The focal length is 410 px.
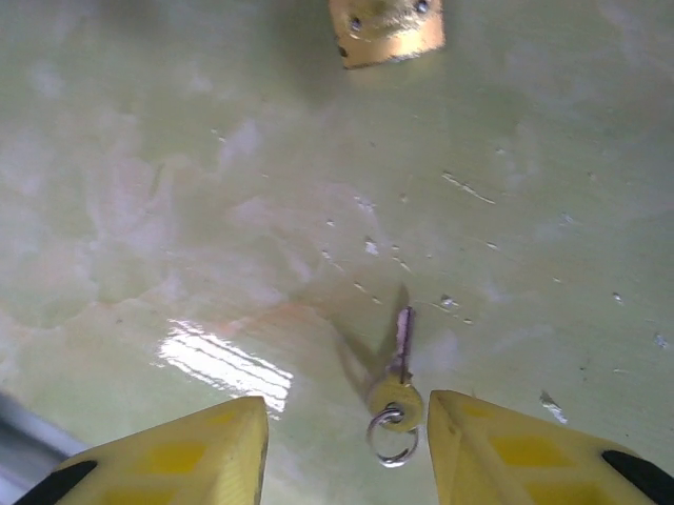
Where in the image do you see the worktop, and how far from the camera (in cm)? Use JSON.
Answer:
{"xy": [127, 210], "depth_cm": 13.7}

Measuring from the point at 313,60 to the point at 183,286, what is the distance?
83 mm

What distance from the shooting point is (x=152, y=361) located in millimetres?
133

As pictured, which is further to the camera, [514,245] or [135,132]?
[135,132]

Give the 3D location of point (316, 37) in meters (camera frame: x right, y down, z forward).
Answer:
(-0.007, -0.068, 0.128)

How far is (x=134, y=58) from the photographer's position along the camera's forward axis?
0.460 feet

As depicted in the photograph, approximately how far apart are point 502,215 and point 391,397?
6.0 centimetres

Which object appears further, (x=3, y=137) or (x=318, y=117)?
(x=3, y=137)

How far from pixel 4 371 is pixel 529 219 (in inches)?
7.13

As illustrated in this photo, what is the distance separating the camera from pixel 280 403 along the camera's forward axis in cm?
12.4

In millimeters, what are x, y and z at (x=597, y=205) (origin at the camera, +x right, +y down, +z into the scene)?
(70, -13, 110)

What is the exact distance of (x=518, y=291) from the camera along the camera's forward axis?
0.370ft

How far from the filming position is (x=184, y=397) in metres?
0.130

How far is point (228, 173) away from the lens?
0.131 m

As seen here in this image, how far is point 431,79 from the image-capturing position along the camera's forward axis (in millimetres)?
121

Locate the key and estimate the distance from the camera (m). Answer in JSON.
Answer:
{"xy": [401, 362], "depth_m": 0.117}

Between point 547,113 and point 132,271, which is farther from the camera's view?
point 132,271

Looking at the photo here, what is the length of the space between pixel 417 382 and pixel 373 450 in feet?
0.076

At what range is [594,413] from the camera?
0.353ft
